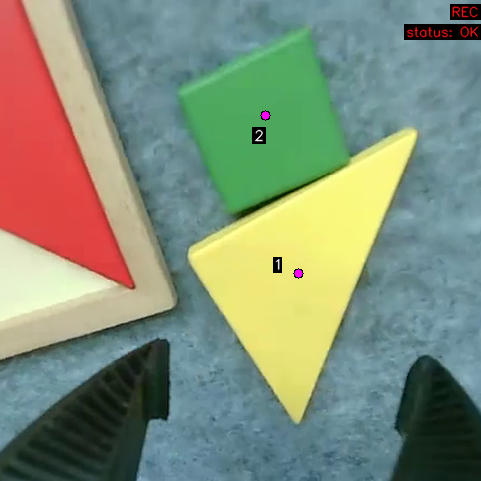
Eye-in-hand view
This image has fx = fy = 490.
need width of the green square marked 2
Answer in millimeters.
35
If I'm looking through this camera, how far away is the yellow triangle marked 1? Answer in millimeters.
140
